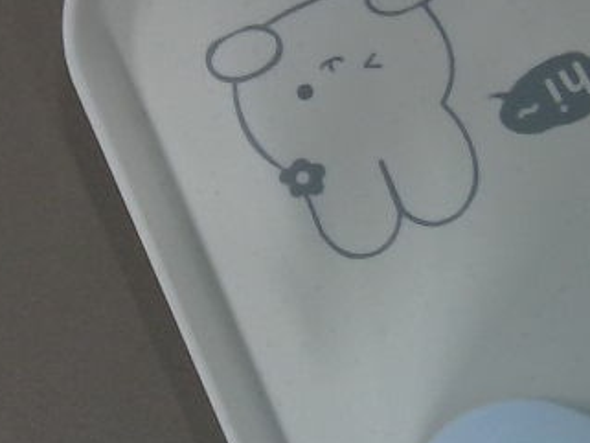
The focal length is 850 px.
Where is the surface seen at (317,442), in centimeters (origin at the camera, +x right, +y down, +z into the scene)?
(0.5, 5.5, 21.4)

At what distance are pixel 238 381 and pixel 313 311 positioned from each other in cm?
2.5

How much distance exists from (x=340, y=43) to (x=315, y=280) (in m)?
0.058

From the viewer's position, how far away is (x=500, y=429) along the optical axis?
0.648ft

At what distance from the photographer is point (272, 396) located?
0.213 m

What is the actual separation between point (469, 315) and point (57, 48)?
0.120 m

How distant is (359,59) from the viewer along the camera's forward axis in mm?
206

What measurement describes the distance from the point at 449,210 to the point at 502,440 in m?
0.055

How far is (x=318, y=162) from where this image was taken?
20.8cm

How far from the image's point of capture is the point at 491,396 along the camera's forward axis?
0.699 ft

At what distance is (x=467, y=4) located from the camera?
0.205m

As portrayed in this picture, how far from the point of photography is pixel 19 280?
21.3 centimetres

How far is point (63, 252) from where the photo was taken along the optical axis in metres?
0.212

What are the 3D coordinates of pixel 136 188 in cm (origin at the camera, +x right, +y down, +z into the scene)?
(-3.8, -0.8, 20.2)

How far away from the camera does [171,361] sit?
0.215m

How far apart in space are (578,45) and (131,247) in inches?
4.68

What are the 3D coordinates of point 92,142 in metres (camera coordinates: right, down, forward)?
(-0.050, -0.020, 0.210)

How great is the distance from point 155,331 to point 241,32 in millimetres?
77
